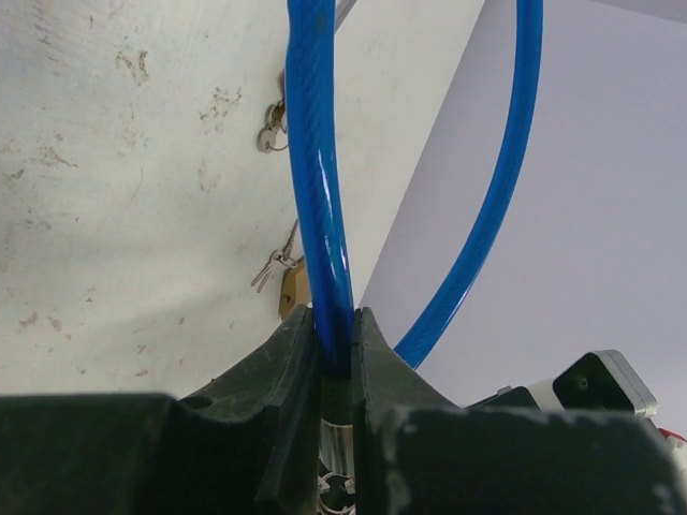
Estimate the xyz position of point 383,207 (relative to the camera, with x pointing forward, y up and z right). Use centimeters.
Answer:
(69.6, 7.5, 6.1)

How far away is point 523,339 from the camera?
771 mm

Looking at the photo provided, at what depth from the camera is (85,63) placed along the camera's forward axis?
0.201 metres

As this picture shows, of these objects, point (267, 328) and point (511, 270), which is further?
point (511, 270)

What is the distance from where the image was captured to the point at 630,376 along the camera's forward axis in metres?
0.259

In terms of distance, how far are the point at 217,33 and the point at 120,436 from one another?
0.896 feet

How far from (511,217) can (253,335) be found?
0.500 metres

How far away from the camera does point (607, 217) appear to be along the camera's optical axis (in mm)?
726

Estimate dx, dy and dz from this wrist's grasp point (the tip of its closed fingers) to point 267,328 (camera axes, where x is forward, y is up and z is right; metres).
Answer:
(0.348, -0.057, -0.078)

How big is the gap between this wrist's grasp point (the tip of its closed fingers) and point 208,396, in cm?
7.5

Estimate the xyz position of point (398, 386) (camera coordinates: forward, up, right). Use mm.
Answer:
(83, -23, 10)

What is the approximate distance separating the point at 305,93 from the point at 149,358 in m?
0.281

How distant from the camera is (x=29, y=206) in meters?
0.205

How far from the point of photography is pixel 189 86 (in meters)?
0.259

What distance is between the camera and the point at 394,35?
472 millimetres

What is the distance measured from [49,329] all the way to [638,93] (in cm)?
81.9

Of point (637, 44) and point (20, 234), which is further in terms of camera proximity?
point (637, 44)

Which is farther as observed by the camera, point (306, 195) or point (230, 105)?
point (230, 105)

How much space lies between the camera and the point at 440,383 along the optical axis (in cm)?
81.8

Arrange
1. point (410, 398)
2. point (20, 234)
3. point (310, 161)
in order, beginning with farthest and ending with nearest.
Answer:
1. point (20, 234)
2. point (310, 161)
3. point (410, 398)

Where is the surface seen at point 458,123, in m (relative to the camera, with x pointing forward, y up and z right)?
(0.791, 0.228, 0.198)

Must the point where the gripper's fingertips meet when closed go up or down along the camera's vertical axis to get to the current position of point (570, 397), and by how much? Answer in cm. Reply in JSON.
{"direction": "down", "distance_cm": 6.5}

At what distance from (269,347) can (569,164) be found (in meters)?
0.761

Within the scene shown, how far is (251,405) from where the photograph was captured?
72 millimetres

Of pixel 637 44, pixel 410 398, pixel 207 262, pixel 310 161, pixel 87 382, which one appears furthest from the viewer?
pixel 637 44

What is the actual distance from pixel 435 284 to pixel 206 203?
56.5cm

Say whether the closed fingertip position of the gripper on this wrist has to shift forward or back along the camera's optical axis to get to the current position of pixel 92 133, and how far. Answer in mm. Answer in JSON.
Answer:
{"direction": "forward", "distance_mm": 69}
